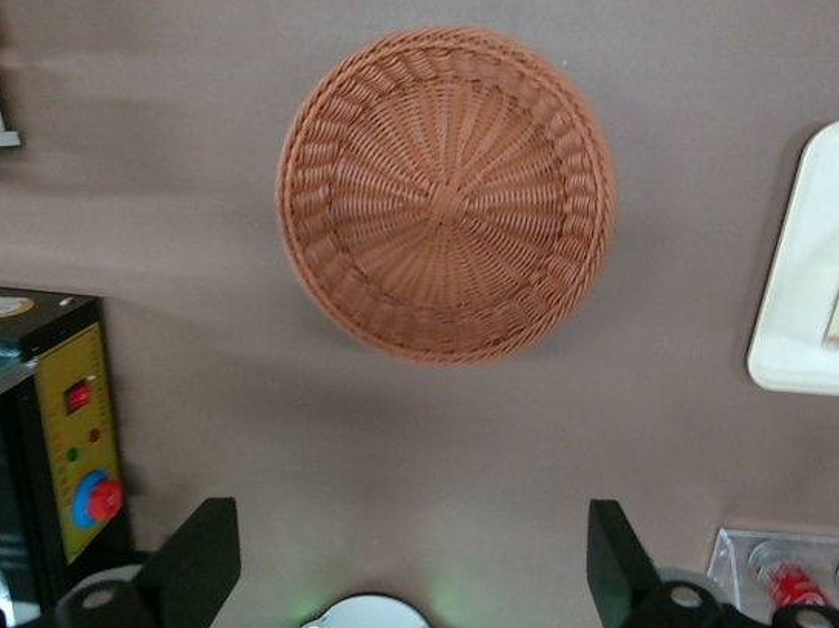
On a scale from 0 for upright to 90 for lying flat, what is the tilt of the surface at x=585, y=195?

around 34 degrees

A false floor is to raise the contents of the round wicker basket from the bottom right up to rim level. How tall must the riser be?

around 4.3 cm

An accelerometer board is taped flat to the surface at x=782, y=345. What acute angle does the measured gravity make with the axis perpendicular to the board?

around 1 degree

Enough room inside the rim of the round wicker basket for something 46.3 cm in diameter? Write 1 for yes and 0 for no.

0

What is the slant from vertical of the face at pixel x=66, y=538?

around 10 degrees

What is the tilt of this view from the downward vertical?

around 21 degrees

